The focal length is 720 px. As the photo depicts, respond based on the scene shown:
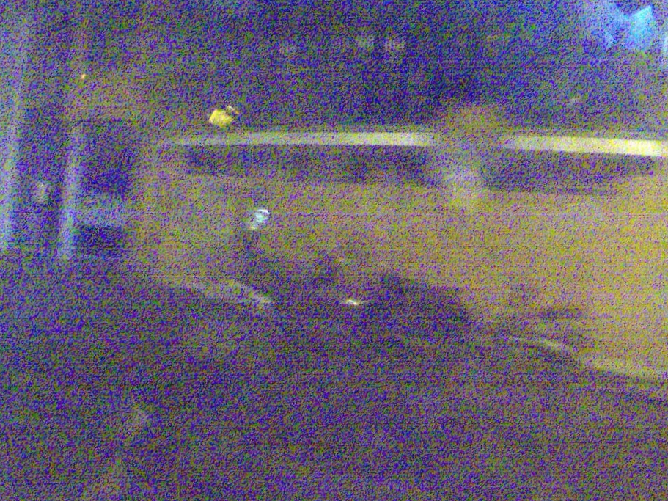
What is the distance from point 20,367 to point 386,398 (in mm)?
3548

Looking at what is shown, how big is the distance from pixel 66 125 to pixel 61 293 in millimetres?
9789

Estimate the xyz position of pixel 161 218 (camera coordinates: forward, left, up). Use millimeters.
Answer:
(18448, 3958, 694)

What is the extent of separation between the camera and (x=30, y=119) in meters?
25.1

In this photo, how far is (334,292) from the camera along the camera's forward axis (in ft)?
44.2

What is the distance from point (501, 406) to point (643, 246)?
4141mm

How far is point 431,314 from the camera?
11.8 metres

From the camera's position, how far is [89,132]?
2211 cm

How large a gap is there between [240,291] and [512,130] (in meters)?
6.43

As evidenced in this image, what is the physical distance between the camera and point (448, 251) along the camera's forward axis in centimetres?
1253

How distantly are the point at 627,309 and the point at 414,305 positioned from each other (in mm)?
3482

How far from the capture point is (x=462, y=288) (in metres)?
12.2

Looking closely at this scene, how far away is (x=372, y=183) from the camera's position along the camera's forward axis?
1394 cm

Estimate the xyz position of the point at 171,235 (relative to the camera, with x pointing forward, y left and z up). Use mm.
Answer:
(18124, 3696, 325)

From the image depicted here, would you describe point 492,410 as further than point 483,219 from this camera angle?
No

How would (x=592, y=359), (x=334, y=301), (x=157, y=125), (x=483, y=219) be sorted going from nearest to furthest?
(x=592, y=359)
(x=483, y=219)
(x=334, y=301)
(x=157, y=125)

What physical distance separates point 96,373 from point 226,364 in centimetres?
143

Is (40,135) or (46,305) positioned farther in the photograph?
(40,135)

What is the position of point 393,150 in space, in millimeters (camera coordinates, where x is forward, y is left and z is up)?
(12668, -1047, 1670)

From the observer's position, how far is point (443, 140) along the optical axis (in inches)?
462

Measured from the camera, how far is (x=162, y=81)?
1871cm

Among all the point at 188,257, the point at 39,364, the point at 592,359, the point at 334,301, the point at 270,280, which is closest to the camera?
the point at 39,364

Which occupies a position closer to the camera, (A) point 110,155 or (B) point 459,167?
(B) point 459,167
